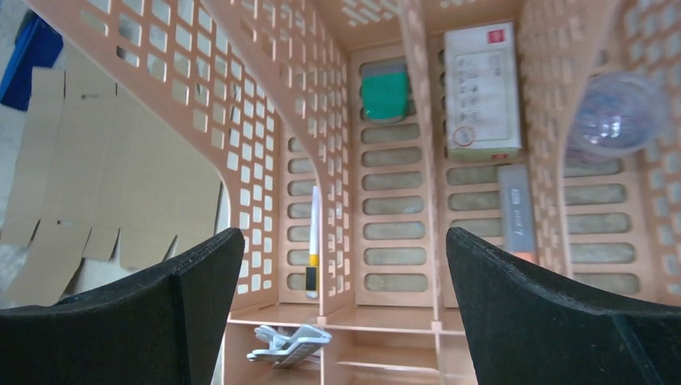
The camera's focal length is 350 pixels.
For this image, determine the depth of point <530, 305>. About 8.2 cm
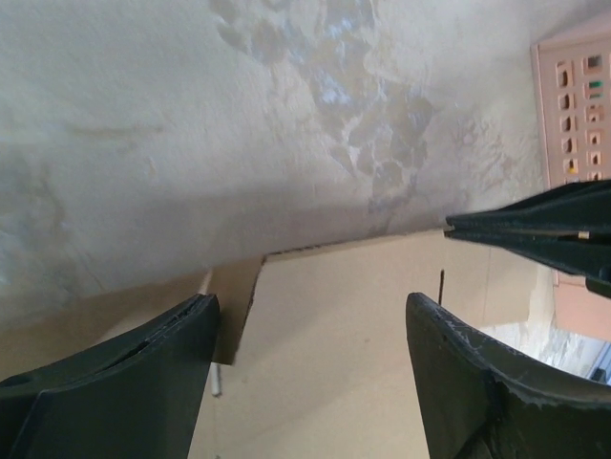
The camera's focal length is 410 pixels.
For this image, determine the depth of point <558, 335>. About 47.0 cm
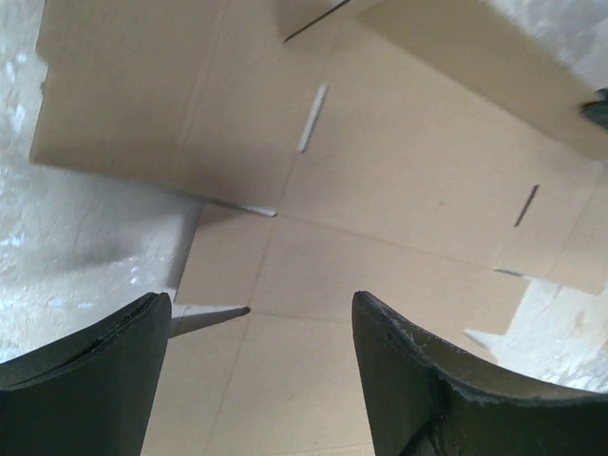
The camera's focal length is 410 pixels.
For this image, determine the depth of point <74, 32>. About 12.9 cm
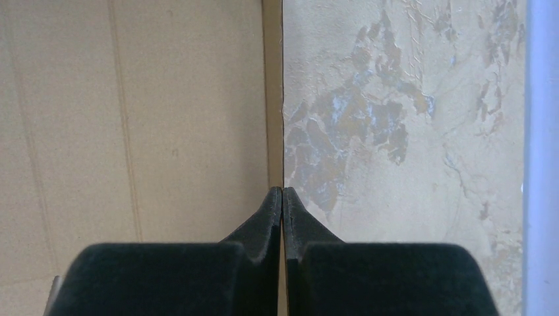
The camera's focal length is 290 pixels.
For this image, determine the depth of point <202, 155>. About 19.1 cm
